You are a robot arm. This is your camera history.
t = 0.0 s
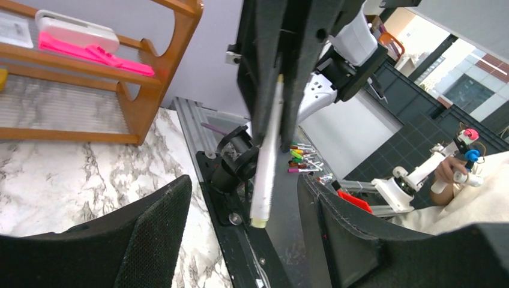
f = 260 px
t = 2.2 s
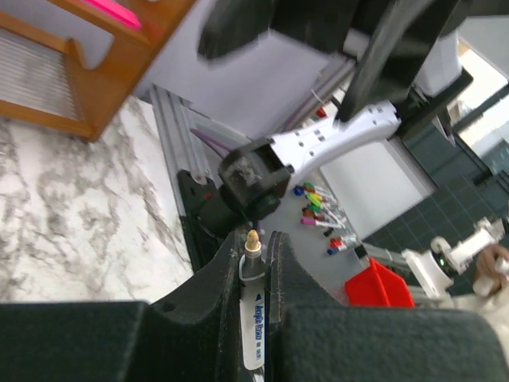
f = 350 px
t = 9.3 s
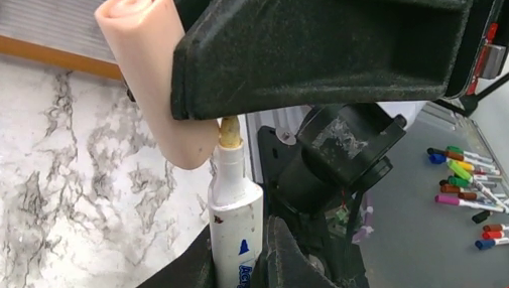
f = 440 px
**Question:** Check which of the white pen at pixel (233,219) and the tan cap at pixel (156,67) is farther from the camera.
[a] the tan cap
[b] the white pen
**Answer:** b

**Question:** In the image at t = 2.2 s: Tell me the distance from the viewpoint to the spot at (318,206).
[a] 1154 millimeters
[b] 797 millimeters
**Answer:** b

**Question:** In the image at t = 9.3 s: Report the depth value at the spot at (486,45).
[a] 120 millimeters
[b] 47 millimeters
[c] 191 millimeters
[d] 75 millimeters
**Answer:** a

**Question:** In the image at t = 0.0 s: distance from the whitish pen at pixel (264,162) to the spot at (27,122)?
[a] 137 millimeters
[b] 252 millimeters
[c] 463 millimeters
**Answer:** c

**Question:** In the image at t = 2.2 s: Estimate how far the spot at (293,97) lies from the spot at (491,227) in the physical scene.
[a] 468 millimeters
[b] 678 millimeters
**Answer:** b

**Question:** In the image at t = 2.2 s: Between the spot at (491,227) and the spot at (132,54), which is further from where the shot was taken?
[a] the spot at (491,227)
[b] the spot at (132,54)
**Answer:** a

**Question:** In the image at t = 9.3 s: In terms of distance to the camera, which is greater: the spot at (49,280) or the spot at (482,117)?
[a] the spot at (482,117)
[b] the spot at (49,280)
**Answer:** a

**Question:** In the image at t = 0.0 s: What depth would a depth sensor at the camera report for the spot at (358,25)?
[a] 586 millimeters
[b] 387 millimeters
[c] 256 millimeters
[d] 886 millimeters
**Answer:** b

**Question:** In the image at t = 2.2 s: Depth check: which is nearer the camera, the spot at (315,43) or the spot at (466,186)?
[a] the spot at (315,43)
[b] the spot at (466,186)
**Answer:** a

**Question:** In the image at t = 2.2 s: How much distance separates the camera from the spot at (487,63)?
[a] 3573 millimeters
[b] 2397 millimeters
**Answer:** b

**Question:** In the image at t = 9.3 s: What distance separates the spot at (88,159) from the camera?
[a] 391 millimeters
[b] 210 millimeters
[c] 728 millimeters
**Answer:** a

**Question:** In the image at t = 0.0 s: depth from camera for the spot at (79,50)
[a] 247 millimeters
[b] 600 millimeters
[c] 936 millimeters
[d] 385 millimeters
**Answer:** d

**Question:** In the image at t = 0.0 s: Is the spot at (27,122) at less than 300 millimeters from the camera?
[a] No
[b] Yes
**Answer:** a

